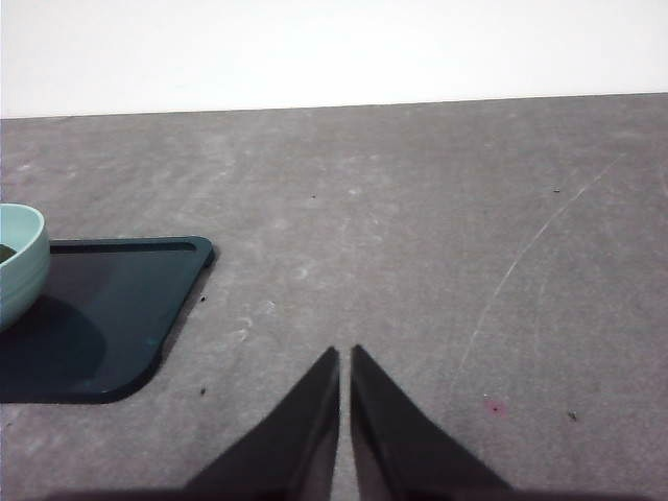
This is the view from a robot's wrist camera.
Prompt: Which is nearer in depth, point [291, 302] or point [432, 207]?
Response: point [291, 302]

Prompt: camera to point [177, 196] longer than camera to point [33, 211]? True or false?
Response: true

